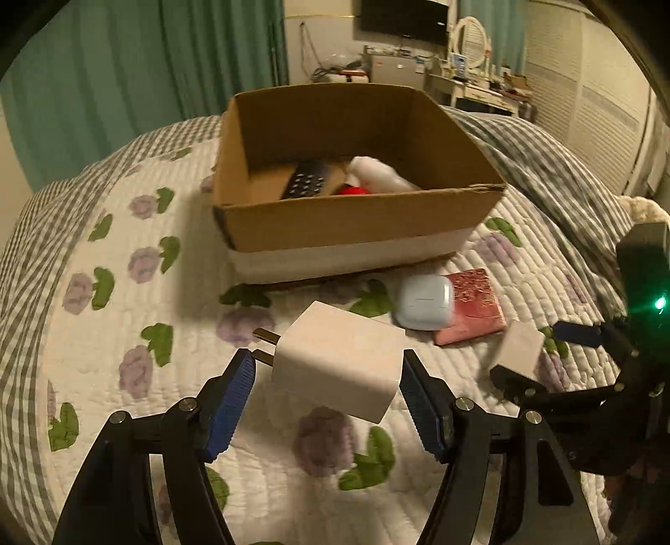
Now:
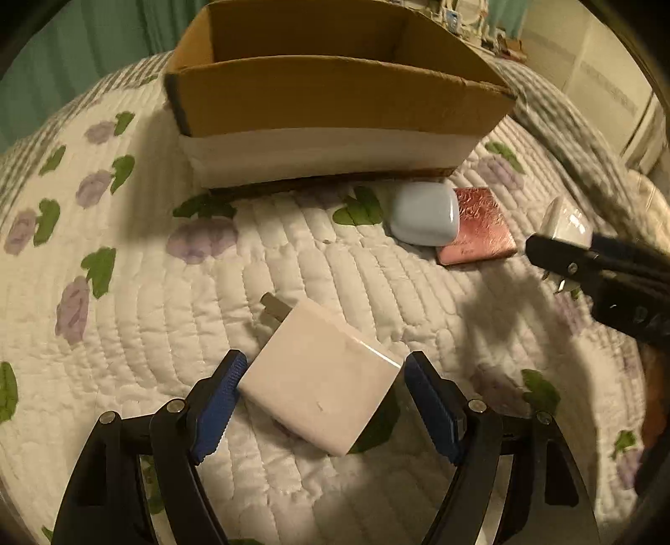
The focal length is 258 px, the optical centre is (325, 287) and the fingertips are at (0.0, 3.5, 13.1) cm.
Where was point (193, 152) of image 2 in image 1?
[236, 259]
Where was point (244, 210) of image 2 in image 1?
[278, 302]
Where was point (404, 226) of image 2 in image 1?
[407, 315]
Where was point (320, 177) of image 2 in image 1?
[339, 275]
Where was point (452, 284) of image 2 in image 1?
[445, 361]
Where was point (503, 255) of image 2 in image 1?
[493, 331]
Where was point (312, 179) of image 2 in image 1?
[332, 276]
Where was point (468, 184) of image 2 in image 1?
[468, 265]
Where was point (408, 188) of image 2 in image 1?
[411, 281]
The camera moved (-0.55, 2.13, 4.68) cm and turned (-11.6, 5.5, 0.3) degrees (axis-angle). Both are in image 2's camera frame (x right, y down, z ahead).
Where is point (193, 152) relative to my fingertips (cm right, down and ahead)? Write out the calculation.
Same point in image 1: (236, 259)
Lens distortion: too large to triangulate
Estimated depth ~ 11.4 cm
Right of the camera ~ -7.2 cm
Down from the camera ~ -7.3 cm
From the fingertips = (right, down, depth) - fingertips = (-7.2, -7.3, 11.4) - (0.0, 3.5, 13.1) = (-7.2, -10.8, -1.7) cm
Is that point where the fingertips would close? no
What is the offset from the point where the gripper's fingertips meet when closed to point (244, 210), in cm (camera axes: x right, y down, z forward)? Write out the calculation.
Same point in image 1: (278, 302)
Lens distortion: too large to triangulate
Estimated depth ~ 16.3 cm
Right of the camera ~ -5.4 cm
Down from the camera ~ -5.2 cm
From the fingertips = (right, down, depth) - fingertips = (-5.4, -5.2, 16.3) - (0.0, 3.5, 13.1) = (-5.4, -8.7, 3.2) cm
Is that point where the fingertips would close? no
